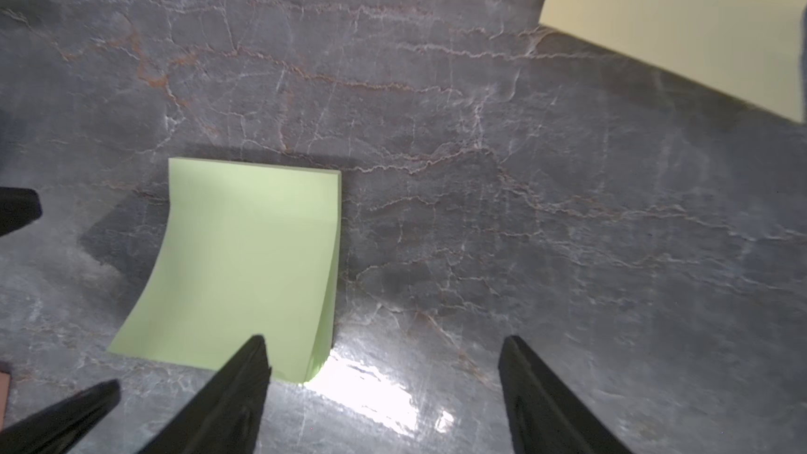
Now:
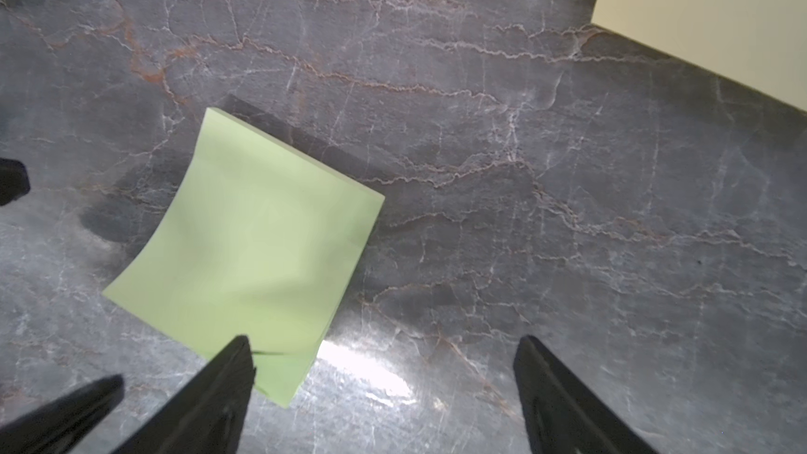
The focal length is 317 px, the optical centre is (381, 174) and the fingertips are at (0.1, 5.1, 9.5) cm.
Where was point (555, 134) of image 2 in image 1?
[516, 123]
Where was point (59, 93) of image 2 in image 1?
[73, 99]
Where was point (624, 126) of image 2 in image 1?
[577, 114]
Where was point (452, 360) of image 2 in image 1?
[429, 332]
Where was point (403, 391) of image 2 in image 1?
[385, 362]
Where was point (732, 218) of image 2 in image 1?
[677, 193]
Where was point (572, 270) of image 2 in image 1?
[536, 245]
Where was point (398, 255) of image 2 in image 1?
[378, 236]
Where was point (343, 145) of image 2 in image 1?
[327, 138]
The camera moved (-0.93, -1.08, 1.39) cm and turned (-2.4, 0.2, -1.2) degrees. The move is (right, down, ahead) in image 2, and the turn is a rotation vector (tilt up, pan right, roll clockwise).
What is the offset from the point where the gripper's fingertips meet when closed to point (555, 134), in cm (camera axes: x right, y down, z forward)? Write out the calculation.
Same point in image 1: (516, 123)
Lens distortion: small
Without the rotation = (516, 123) rotated by (2.4, -0.2, 1.2) degrees = (517, 112)
Parallax in x = 517 - 555 = -38 px
Pixels from centre = 517 - 381 = 136 px
Depth = (focal length * move right - pixels from centre * move ahead) / parallax = (317 * (-0.93) - 136 * 1.39) / (-38) = (-294.81 - 189.04) / (-38) = -483.85 / (-38) = 12.7 cm
Right of the camera = (x - centre x) * depth / focal length = (555 - 381) * 12.7 / 317 = 7.0 cm
Down from the camera = (y - centre y) * depth / focal length = (134 - 174) * 12.7 / 317 = -1.6 cm
From the fingertips = (right, down, depth) - fingertips = (7.0, -1.6, 12.7) - (0.1, 5.1, 9.5) = (6.9, -6.7, 3.2) cm
Would the fingertips close on that exact spot? no
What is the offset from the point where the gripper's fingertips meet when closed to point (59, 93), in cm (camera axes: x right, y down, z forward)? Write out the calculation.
Same point in image 1: (73, 99)
Lens distortion: small
Without the rotation = (73, 99) rotated by (2.4, -0.2, 1.2) degrees = (69, 78)
Parallax in y = 78 - 93 = -15 px
Pixels from centre = 78 - 174 = -96 px
Depth = (focal length * move down - pixels from centre * move ahead) / parallax = (317 * (-1.08) - (-96) * 1.39) / (-15) = (-342.36 - (-133.44)) / (-15) = -208.92 / (-15) = 13.9 cm
Right of the camera ≈ -14.2 cm
Down from the camera ≈ -3.3 cm
From the fingertips = (right, down, depth) - fingertips = (-14.2, -3.3, 13.9) - (0.1, 5.1, 9.5) = (-14.3, -8.4, 4.4) cm
Would the fingertips close on that exact spot? no
